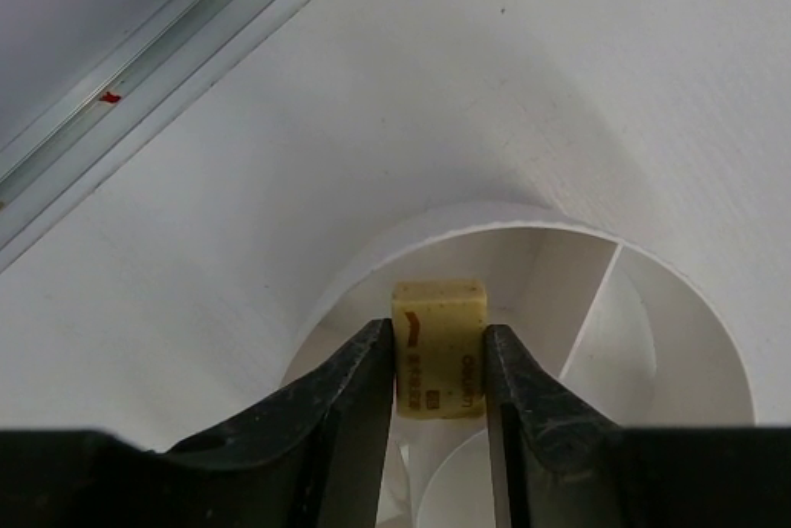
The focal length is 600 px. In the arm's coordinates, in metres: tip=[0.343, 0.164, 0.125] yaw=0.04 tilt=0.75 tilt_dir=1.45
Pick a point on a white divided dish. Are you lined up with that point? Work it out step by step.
White divided dish: at (612, 323)
Where the gripper would land if lowered straight down: (438, 336)
Error right in the picture ≈ 0.088 m
Error up in the picture ≈ -0.026 m (measured in the arm's xy plane; from this camera angle, the point appears above the landing spot)
Picture right, in the arm's axes = (cos(yaw), sin(yaw)) = (cos(0.04), sin(0.04)) = (0.999, 0.040)
Picture up, in the arm's axes = (-sin(yaw), cos(yaw)) = (-0.040, 0.999)
Move = error right × picture right + error up × picture up = 0.088 × (0.999, 0.040) + (-0.026) × (-0.040, 0.999) = (0.089, -0.022) m
New position = tip + move = (0.343, 0.164) + (0.089, -0.022) = (0.432, 0.142) m
Length of the move = √(0.089² + (-0.022)²) = 0.092 m
Lined up (within 0.02 m)? 0.092 ≥ 0.02, so no
